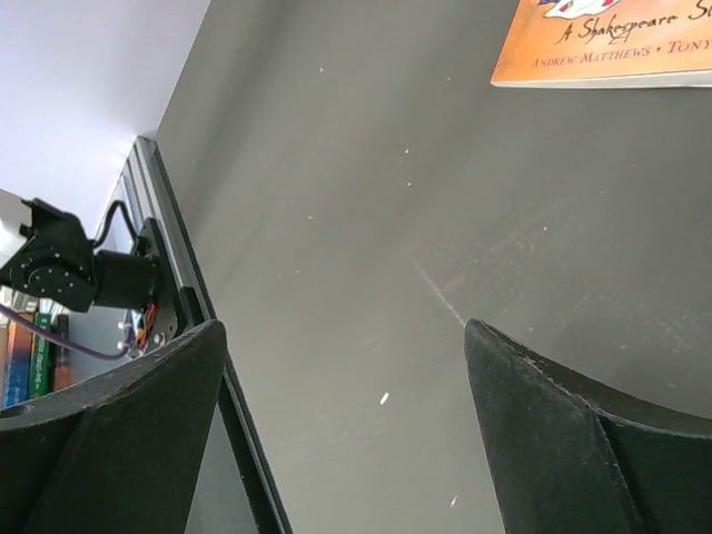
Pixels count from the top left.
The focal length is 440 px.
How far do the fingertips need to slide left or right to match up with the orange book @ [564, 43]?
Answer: Right 97 millimeters
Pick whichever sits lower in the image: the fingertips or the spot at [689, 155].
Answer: The fingertips
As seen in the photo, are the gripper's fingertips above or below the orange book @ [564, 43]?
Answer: Below
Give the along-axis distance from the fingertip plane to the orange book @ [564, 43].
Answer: 119 millimeters
